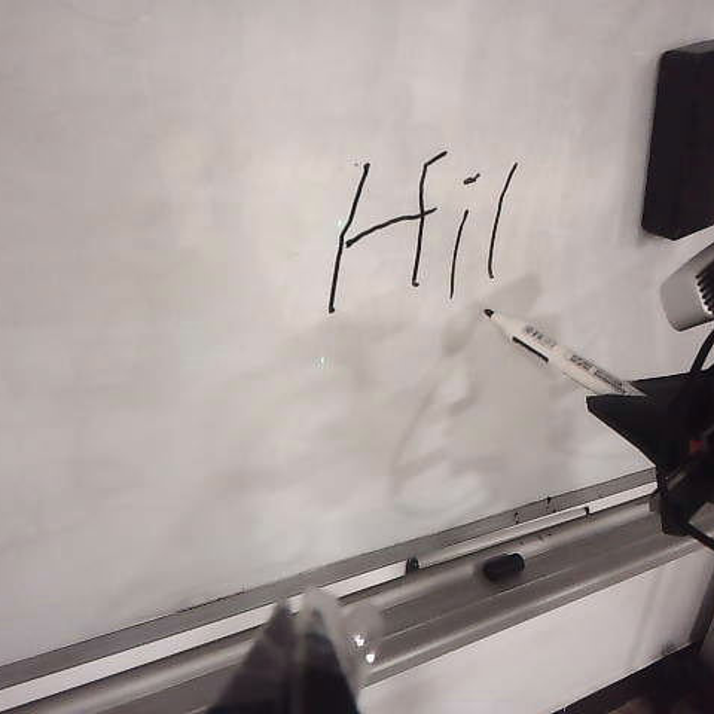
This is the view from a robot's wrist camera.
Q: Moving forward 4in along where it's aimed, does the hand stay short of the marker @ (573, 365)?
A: yes
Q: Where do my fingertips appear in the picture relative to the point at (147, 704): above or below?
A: above
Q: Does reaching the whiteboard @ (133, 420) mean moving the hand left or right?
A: left
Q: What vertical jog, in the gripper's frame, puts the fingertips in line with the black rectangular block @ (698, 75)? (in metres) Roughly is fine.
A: 0.14m up
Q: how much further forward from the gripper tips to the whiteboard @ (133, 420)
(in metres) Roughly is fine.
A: 0.15m
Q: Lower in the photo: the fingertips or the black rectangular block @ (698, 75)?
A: the fingertips
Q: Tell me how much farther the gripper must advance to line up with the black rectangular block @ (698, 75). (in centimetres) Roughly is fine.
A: 31cm
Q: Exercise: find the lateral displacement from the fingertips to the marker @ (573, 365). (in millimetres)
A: 148mm right
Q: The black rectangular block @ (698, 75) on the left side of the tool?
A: no
